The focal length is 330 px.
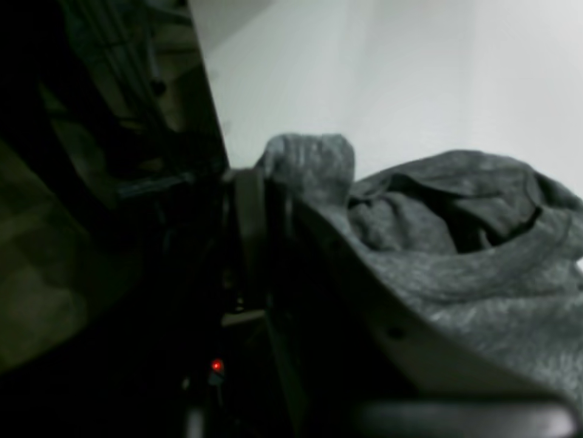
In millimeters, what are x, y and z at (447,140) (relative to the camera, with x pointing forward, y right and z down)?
(253, 113, -58)

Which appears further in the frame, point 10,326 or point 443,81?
point 10,326

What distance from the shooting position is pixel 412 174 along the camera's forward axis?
0.721 feet

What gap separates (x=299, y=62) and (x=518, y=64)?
0.597 feet

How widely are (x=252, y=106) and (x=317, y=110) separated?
0.173ft

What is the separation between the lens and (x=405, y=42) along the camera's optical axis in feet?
0.99

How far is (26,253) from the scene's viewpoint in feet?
3.51

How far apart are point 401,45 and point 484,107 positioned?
90 mm

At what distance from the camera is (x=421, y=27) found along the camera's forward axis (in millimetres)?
312

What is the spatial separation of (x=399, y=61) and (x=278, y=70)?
103mm

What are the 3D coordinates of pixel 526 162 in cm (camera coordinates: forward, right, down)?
(24.6, 16.4, -3.9)

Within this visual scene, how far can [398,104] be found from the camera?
269mm

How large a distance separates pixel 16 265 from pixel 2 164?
459 mm

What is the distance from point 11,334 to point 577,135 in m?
1.36

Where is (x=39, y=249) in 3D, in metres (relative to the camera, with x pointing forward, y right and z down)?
(1.077, -0.866, 0.103)

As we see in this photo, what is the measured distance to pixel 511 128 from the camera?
0.26 metres

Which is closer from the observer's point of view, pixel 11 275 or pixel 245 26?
pixel 245 26

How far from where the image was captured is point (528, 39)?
305mm

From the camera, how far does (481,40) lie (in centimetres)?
30.4

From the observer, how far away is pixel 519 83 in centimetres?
28.1

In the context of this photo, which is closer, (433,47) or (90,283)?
(433,47)
